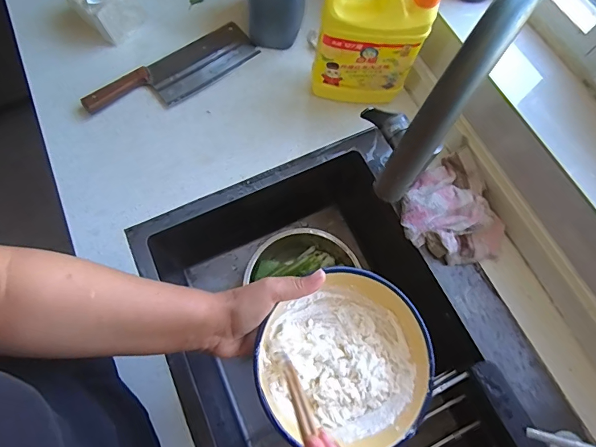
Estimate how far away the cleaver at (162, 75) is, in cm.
68.9
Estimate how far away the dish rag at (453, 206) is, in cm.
58.1
